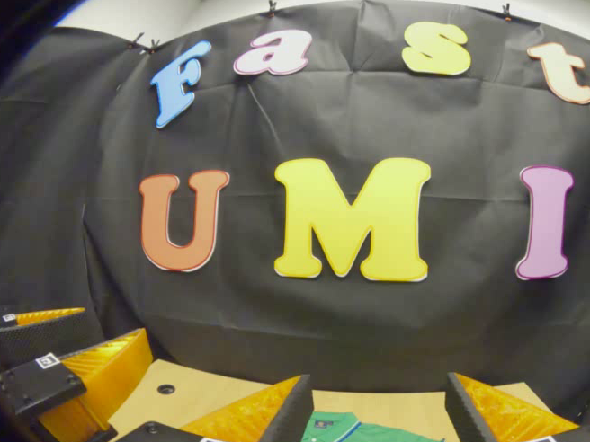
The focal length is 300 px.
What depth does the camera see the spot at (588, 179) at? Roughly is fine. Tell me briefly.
Approximately 44 cm.
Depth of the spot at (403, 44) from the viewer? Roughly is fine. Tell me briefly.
Looks like 65 cm.
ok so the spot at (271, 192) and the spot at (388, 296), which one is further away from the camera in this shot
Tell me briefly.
Probably the spot at (271, 192).
